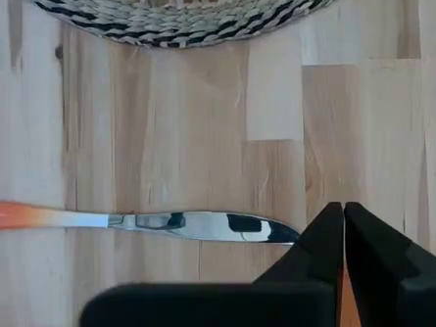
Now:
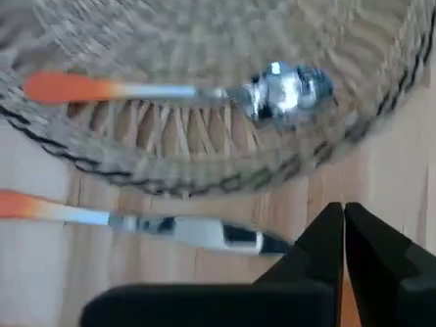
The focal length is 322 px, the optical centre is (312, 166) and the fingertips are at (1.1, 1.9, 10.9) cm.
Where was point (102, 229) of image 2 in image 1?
[103, 231]
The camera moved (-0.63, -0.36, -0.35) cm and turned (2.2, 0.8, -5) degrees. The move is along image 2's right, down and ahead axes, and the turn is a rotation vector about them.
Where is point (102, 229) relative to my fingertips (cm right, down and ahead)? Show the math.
Match in image 1: (103, 231)
Lens distortion: small
With the camera's turn undone = (103, 231) rotated by (-2.2, -0.8, 5) degrees = (89, 226)
Parallax in x = 89 − 102 = -13 px
Pixels from centre = 89 − 312 = -223 px
Depth = (focal length × move right − pixels from centre × move ahead) / parallax = (322 × (-0.63) − (-223) × (-0.35)) / (-13) = (-202.86 − 78.05) / (-13) = -280.91 / (-13) = 21.6 cm
Right of the camera ≈ -14.3 cm
Down from the camera ≈ 4.3 cm
From the fingertips = (right, down, depth) − fingertips = (-14.3, 4.3, 21.6) − (1.1, 1.9, 10.9) = (-15.4, 2.4, 10.7) cm
If I closed now, would that point be between the fingertips? no
